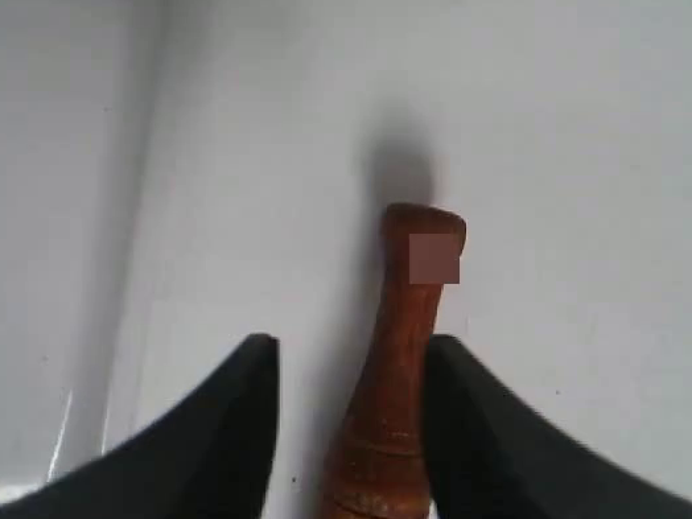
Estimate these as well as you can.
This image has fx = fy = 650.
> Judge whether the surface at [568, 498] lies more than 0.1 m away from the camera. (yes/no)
no
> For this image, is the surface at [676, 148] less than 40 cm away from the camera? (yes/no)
yes
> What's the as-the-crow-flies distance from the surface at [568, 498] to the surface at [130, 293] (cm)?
approx. 14.2 cm
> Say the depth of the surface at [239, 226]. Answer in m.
approx. 0.188 m
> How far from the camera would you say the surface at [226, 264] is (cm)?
approx. 18.9 cm
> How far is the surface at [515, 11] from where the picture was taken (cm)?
approx. 20.1 cm
